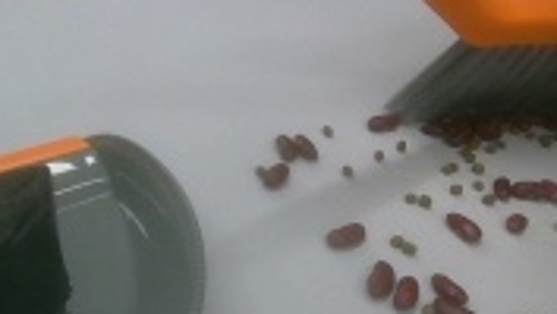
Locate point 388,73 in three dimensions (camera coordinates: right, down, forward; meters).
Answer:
(0.060, -0.045, 0.370)

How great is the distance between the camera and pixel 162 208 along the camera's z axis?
23.3cm

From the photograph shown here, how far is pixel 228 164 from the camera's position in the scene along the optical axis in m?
0.287

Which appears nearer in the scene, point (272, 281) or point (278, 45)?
point (272, 281)

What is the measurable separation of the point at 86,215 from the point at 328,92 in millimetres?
147

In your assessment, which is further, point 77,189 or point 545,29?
point 545,29

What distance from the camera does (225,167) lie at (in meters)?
0.284

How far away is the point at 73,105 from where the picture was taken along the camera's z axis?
307 mm

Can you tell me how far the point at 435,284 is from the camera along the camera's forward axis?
244 millimetres

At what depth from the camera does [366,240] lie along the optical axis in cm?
26.0

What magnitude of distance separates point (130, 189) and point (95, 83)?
0.307 feet

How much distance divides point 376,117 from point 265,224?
0.095 meters

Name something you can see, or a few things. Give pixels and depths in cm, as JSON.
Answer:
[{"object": "pan", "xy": [133, 230], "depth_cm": 24.1}, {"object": "beans", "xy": [454, 299], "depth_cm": 23.8}, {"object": "grey bristles", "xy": [527, 83], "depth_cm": 33.2}]

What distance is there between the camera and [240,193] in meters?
0.273

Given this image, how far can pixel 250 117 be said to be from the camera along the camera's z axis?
317 mm

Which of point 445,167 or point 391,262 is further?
point 445,167

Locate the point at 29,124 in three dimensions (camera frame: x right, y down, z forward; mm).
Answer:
(-105, -14, 291)

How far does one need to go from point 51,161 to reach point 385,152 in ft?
0.469
